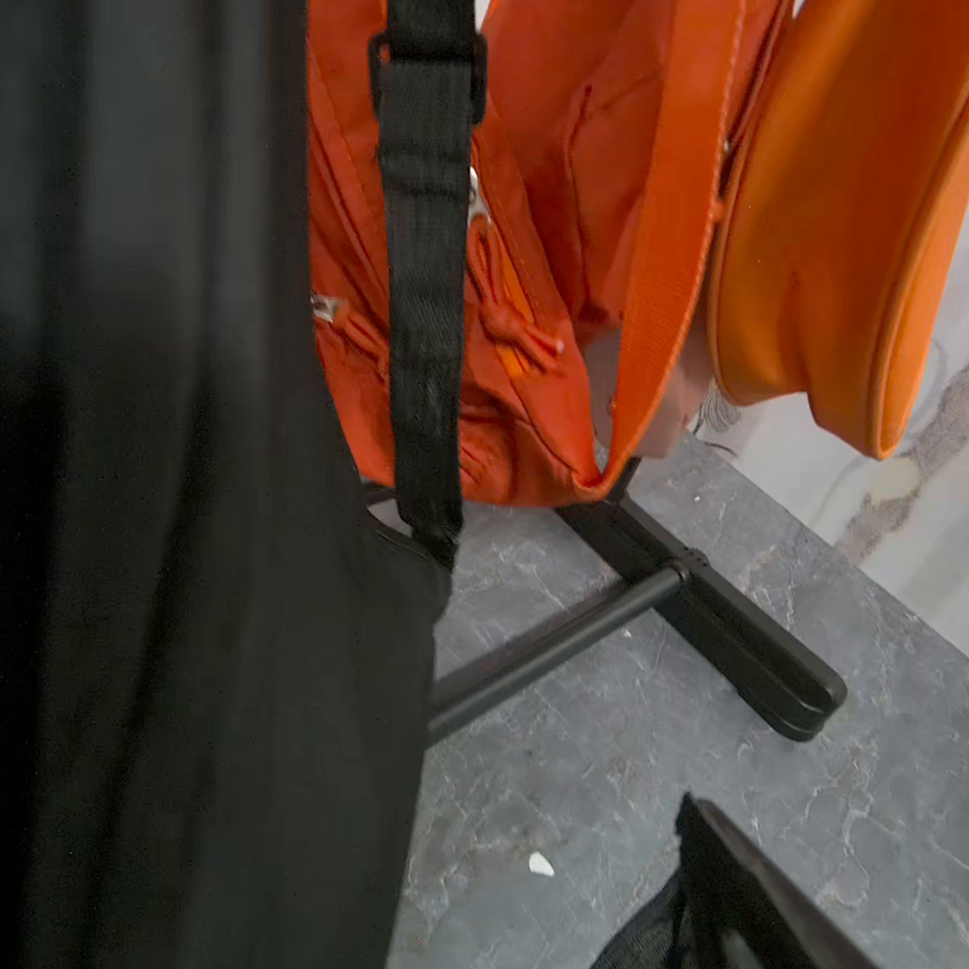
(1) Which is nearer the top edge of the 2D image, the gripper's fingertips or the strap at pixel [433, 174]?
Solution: the strap at pixel [433, 174]
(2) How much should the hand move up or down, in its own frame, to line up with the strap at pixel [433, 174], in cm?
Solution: up 9 centimeters
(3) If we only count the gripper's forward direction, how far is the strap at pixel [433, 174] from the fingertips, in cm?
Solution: 12 centimeters
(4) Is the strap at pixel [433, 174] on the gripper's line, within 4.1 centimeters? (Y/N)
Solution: N
